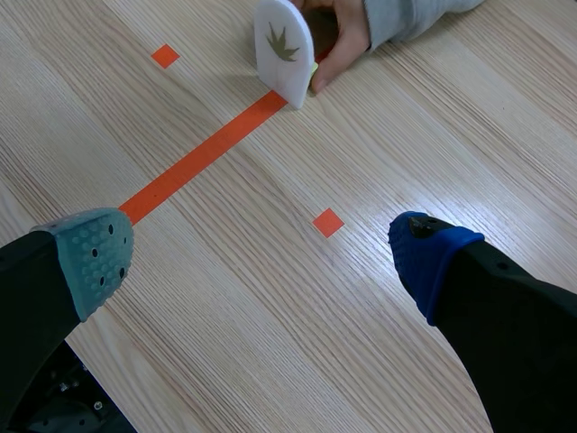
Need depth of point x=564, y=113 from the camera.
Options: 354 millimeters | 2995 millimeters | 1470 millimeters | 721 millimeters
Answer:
354 millimeters
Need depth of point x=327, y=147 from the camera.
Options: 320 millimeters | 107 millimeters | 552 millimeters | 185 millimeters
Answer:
320 millimeters
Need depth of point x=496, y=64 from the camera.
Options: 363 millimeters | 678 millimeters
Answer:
363 millimeters
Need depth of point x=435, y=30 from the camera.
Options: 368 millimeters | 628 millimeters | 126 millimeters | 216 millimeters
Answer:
368 millimeters
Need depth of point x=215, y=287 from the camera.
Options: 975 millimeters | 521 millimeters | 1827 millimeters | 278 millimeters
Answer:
278 millimeters
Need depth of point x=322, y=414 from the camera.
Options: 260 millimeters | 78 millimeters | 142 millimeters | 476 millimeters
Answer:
260 millimeters
